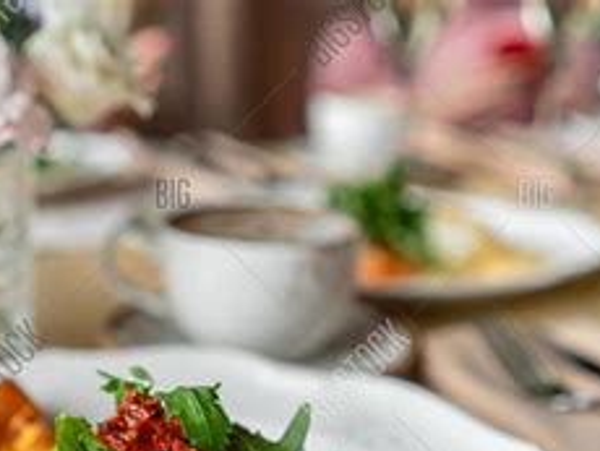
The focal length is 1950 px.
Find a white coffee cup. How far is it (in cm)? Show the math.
Location: (246, 275)
Endpoints: (103, 261), (353, 285)
Apparent span = sqrt((353 - 103)^2 + (285 - 261)^2) = 251 px
Real span ≈ 10.6 cm
Depth = focal length * real span / apparent span = 1950 * 10.6 / 251 = 82.4 cm
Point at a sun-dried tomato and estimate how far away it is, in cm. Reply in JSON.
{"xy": [163, 439], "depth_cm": 61.9}
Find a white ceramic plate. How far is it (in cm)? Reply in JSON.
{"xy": [520, 230], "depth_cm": 101.0}
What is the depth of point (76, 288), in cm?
93.0
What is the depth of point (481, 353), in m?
0.833
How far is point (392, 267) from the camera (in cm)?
95.6
